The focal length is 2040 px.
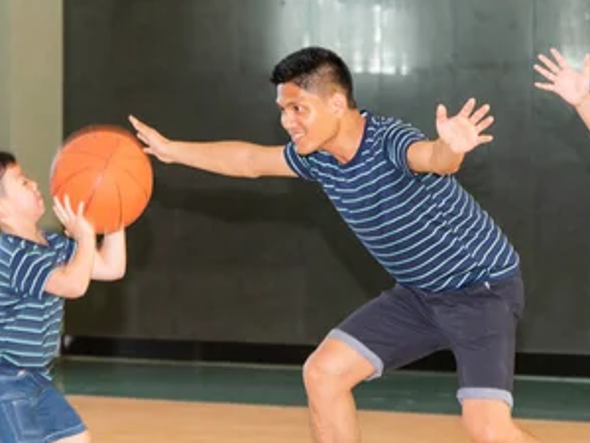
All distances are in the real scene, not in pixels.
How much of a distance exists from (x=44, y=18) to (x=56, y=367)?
9.31 ft

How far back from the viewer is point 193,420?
1057 cm

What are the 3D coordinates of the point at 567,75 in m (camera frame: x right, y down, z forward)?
(0.82, -0.44, 6.14)

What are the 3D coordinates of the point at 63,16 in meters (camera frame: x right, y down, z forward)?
(-1.83, -1.62, 16.29)

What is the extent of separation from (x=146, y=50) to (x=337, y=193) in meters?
10.1

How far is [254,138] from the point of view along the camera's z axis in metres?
15.2

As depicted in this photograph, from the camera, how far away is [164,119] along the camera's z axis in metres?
15.8

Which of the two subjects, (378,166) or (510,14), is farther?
(510,14)

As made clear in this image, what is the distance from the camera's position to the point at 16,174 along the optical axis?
5604 mm

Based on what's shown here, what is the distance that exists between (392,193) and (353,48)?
8.96m

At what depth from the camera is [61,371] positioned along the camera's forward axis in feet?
48.7

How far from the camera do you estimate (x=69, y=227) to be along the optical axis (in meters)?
5.61

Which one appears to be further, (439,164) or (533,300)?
(533,300)

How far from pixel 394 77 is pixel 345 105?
8.60 metres

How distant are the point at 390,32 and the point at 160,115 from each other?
85.8 inches

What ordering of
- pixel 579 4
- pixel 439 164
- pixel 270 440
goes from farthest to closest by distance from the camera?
1. pixel 579 4
2. pixel 270 440
3. pixel 439 164

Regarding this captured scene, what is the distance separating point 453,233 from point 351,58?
886 centimetres

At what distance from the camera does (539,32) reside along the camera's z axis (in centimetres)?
1385

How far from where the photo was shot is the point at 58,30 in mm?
16228

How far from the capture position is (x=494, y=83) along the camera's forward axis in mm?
14041

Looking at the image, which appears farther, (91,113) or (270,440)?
(91,113)

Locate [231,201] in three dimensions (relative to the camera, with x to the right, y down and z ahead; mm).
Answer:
(-483, -149, 15457)

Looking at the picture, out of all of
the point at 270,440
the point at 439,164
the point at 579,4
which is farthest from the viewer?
the point at 579,4
